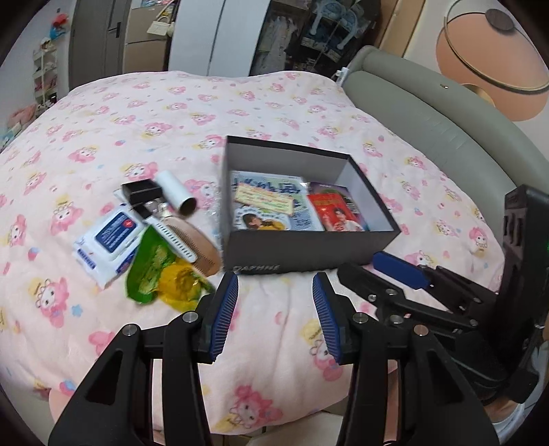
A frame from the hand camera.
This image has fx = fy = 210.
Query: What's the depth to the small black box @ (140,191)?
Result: 30.8 centimeters
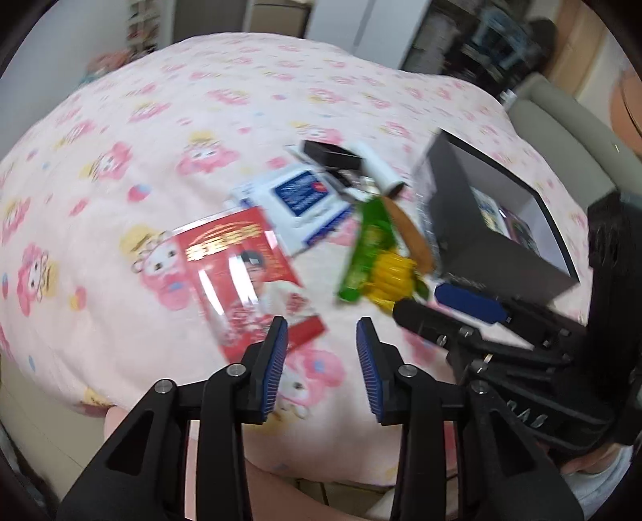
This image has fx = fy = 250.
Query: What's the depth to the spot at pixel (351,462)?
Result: 15.3 centimeters
